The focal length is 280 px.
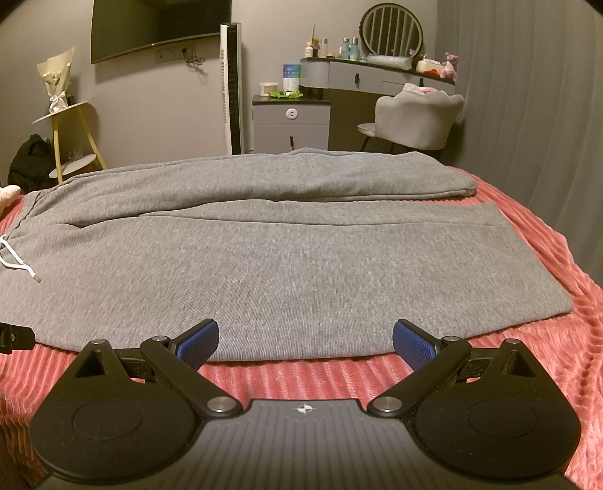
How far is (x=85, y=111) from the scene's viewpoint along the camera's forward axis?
1.341 metres

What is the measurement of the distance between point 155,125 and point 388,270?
75.41 inches

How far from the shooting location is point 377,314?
0.241 m

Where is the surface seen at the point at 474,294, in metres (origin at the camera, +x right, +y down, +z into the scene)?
(0.179, 0.043, 0.257)

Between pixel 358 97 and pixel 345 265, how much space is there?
4.595ft

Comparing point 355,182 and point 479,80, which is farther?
point 479,80

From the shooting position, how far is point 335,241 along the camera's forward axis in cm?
32.1

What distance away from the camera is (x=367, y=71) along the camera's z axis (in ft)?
4.009

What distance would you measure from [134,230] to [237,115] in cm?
134.5

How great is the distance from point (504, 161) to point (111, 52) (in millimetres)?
2342

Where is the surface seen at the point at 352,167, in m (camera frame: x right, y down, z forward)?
(0.089, -0.160, 0.500)

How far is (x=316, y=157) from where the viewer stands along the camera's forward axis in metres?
0.533

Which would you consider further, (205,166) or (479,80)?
(479,80)

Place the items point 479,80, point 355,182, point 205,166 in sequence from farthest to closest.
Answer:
point 479,80, point 205,166, point 355,182

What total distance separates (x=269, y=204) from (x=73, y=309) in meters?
0.268

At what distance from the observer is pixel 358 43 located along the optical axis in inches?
54.37

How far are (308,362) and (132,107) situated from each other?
2.018 meters

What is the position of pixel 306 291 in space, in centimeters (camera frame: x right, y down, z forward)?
(0.2, 3.4, 25.7)

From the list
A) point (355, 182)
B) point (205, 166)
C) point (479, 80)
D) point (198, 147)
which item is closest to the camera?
point (355, 182)

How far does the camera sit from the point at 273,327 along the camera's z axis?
0.220 m

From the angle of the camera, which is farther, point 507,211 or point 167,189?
point 507,211

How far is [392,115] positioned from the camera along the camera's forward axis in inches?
47.36

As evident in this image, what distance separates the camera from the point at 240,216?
0.343 meters
